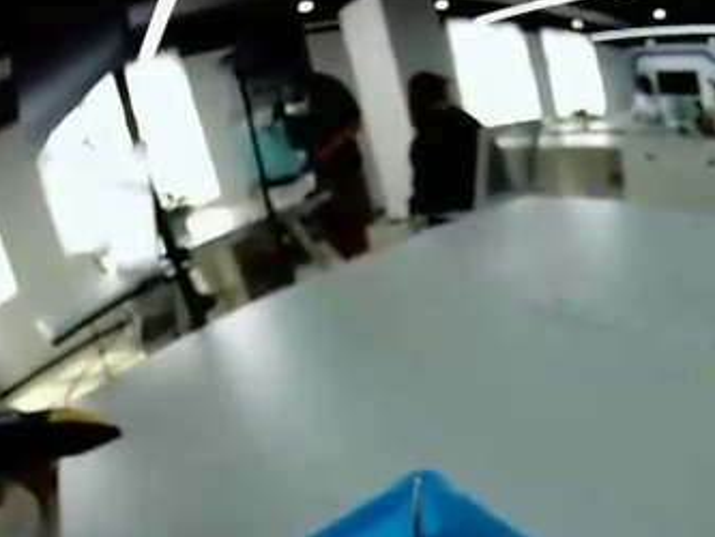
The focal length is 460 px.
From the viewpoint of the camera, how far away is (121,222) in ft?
3.09

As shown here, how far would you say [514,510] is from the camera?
24.6 cm

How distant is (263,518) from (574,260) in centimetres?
56.3

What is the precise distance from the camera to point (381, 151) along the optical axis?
4152 millimetres

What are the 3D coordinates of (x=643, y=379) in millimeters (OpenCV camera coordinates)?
(248, 87, 332)

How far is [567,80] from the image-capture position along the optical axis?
528.2 cm

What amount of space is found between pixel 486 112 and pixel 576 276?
472.1 centimetres

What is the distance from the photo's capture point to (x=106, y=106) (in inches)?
131.55

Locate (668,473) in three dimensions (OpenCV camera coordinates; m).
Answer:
(0.207, 0.128, 0.227)

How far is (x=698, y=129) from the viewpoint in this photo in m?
4.08

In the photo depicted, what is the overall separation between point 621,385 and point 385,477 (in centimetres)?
21.7

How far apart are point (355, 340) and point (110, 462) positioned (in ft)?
1.08

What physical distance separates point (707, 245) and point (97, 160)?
160.29 inches

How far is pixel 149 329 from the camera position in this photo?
216.6cm

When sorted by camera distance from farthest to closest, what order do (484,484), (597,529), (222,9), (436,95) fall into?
(222,9), (436,95), (484,484), (597,529)

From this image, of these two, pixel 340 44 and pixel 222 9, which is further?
pixel 340 44

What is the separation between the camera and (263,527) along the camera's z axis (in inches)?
11.36

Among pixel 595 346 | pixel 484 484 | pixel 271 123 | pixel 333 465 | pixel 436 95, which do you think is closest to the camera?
pixel 484 484

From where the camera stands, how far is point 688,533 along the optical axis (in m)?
0.18

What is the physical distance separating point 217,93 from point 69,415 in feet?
13.77

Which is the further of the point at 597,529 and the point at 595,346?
the point at 595,346

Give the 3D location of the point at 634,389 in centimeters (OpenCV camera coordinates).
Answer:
(23.3, 9.4, 32.2)

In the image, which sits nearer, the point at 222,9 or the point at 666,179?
the point at 666,179
